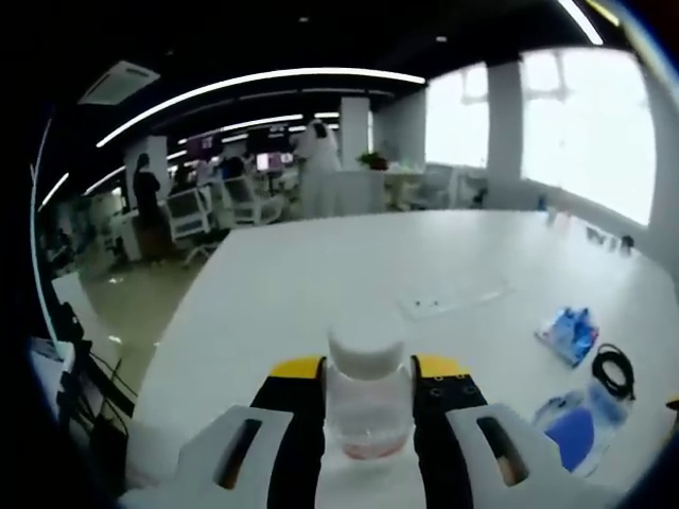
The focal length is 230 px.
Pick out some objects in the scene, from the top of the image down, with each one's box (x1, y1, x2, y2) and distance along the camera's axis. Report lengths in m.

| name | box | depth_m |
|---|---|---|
| green potted plant | [358, 152, 388, 171] | 3.208 |
| white office chair | [404, 166, 454, 210] | 2.878 |
| white office chair | [330, 170, 386, 216] | 1.173 |
| white office chair | [164, 189, 219, 265] | 1.852 |

